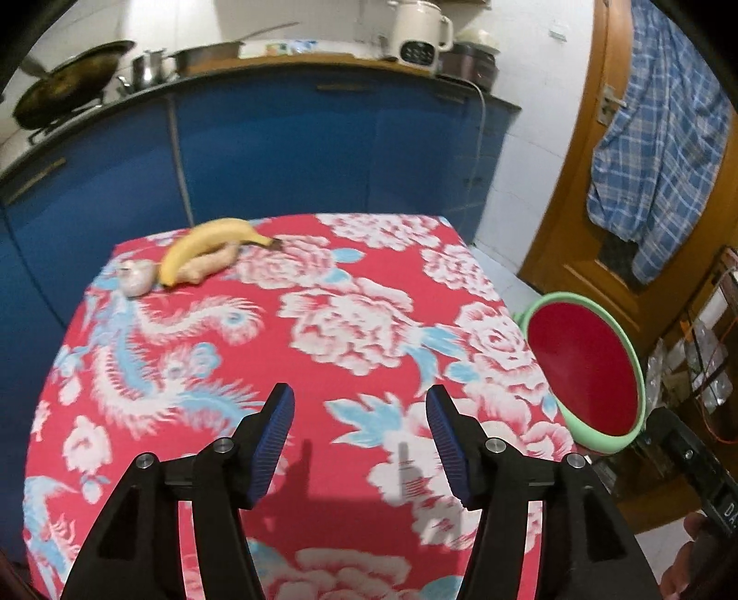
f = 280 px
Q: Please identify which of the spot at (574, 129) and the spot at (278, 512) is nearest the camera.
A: The spot at (278, 512).
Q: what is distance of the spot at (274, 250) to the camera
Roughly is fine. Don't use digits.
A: Thirteen inches.
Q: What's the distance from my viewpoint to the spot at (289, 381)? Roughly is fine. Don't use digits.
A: Nine inches.
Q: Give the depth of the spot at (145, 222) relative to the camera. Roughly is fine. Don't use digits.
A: Sixteen inches.
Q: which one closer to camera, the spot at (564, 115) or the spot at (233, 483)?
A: The spot at (233, 483).
